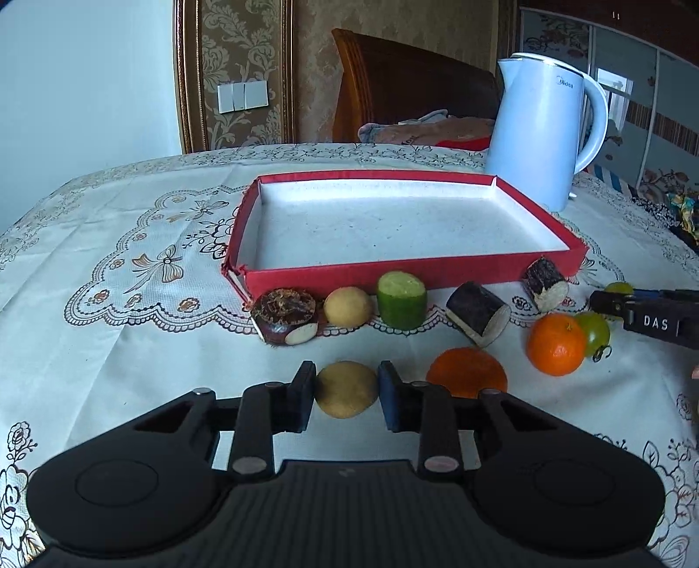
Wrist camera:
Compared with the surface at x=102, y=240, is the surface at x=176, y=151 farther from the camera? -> yes
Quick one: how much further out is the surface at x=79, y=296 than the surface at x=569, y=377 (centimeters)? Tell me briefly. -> With the surface at x=569, y=377 set to zero depth, the surface at x=79, y=296 sits at 5.0 cm.
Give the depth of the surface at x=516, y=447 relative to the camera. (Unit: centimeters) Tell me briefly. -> From the viewpoint of this photo, the surface at x=516, y=447 is 6.0 cm away.
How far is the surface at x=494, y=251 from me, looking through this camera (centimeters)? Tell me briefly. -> The distance between the lens and the surface at x=494, y=251 is 30.3 cm.
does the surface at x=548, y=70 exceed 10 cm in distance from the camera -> yes
